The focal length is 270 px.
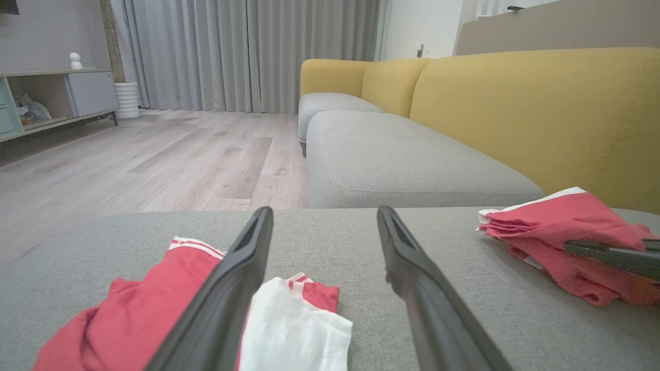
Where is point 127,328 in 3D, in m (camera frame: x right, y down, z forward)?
(-0.118, 0.084, 0.145)

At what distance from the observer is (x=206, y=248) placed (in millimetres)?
231

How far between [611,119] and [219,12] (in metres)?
3.59

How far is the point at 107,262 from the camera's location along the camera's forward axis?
0.883ft

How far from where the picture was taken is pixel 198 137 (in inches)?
85.03

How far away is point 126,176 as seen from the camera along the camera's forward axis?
135.2cm

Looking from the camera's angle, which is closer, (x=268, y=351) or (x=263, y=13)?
(x=268, y=351)

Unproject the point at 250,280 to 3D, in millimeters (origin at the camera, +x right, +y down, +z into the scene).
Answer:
(-23, 27, 75)

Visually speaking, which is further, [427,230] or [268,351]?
[427,230]

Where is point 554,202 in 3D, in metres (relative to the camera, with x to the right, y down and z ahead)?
(0.253, 0.019, 0.297)

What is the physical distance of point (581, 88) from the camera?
24.58 inches

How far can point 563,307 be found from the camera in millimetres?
229

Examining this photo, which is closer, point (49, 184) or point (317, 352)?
point (317, 352)

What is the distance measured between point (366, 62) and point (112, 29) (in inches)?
95.63

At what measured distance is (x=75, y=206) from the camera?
3.439 feet

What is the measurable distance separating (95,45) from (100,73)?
0.69 metres

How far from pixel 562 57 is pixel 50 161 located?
2.42 meters

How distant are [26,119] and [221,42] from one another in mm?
2086

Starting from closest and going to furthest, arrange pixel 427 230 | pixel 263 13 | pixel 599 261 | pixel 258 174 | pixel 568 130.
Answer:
pixel 599 261, pixel 427 230, pixel 568 130, pixel 258 174, pixel 263 13

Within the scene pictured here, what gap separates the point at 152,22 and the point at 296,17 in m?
1.65

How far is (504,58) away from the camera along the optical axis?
0.93 meters

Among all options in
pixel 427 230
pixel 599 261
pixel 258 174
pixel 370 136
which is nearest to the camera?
pixel 599 261

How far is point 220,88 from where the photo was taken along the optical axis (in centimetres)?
331.2
